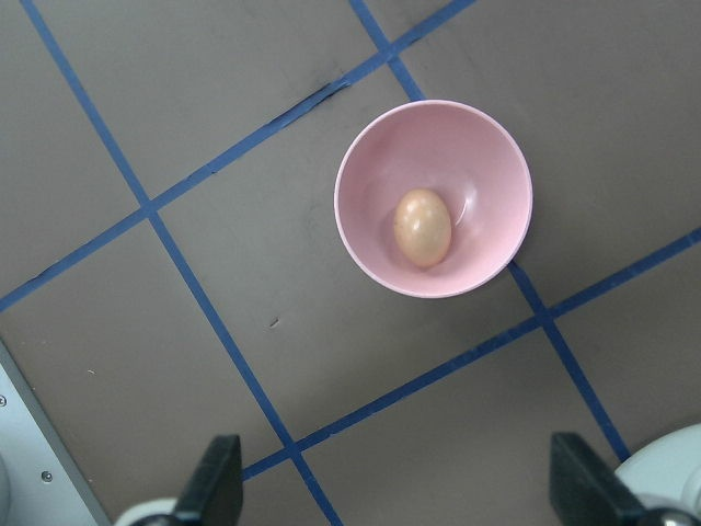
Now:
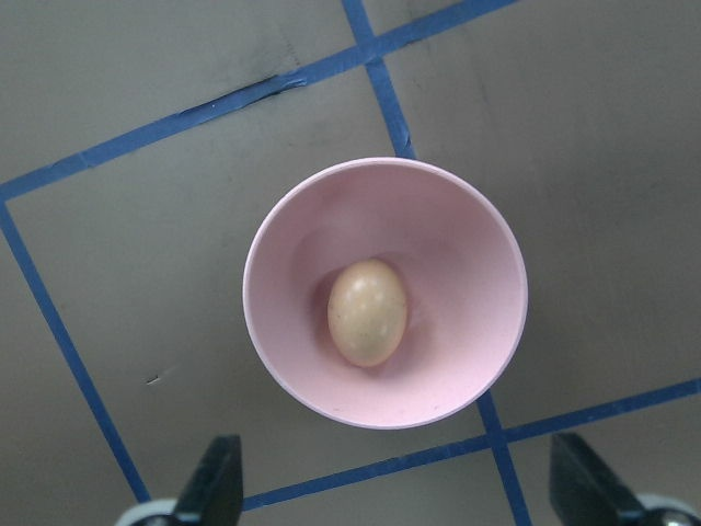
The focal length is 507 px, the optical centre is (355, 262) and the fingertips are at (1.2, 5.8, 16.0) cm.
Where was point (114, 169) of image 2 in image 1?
[230, 171]
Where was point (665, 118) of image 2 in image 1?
[602, 49]
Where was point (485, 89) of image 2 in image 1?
[471, 59]
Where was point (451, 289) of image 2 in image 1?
[480, 202]
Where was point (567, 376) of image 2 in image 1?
[586, 254]
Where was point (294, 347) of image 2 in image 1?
[377, 260]
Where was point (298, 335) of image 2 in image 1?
[378, 254]
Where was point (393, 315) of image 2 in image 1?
[441, 220]
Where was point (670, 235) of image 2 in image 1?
[631, 128]
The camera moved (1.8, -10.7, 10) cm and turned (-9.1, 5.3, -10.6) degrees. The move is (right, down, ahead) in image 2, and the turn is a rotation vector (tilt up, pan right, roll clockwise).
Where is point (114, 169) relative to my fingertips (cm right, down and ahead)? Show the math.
Same point in image 1: (230, 171)
Lens distortion: small
Without the rotation = (230, 171) rotated by (9.1, -5.3, 10.6) degrees = (200, 53)
Shift in y = 53 - 169 = -116 px
Pixels from centre = 53 - 262 = -209 px
Depth = (focal length * move down - pixels from centre * move ahead) / shift = (507 * (-10.7) - (-209) * 10) / (-116) = (-5424.9 - (-2090)) / (-116) = -3334.9 / (-116) = 28.7 cm
Right of the camera = (x - centre x) * depth / focal length = (114 - 355) * 28.7 / 507 = -13.6 cm
Down from the camera = (y - centre y) * depth / focal length = (169 - 262) * 28.7 / 507 = -5.3 cm
Offset = (right, down, depth) - fingertips = (-13.6, -5.3, 28.7) - (1.2, 5.8, 16.0) = (-14.8, -11.1, 12.7) cm
Between the fingers? no
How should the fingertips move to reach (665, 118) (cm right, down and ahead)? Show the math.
Same point in image 1: (602, 49)
Lens distortion: small
Without the rotation = (602, 49) rotated by (9.1, -5.3, 10.6) degrees = (605, 8)
Shift in y = 8 - 118 = -110 px
Pixels from centre = 8 - 262 = -254 px
Depth = (focal length * move down - pixels from centre * move ahead) / shift = (507 * (-10.7) - (-254) * 10) / (-110) = (-5424.9 - (-2540)) / (-110) = -2884.9 / (-110) = 26.2 cm
Right of the camera = (x - centre x) * depth / focal length = (665 - 355) * 26.2 / 507 = 16.0 cm
Down from the camera = (y - centre y) * depth / focal length = (118 - 262) * 26.2 / 507 = -7.4 cm
Offset = (right, down, depth) - fingertips = (16.0, -7.4, 26.2) - (1.2, 5.8, 16.0) = (14.8, -13.2, 10.2) cm
Between the fingers? no
